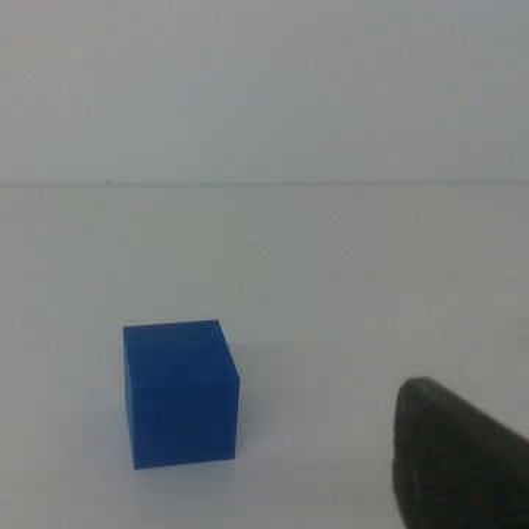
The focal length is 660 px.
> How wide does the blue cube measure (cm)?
5.3 centimetres
